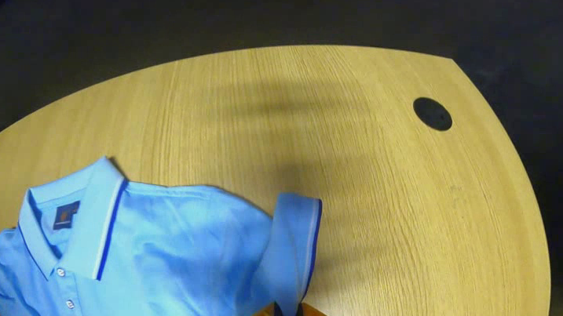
(1) What depth does the camera see the light blue polo shirt located at x=133, y=285 at? [centimeters]
Solution: 14.8
(2) From where this photo was taken, how far away is the wooden table located at x=407, y=222? [centimeters]
Solution: 18.2
(3) From the camera, how far is the spot at pixel x=235, y=253? [centimeters]
Solution: 16.7
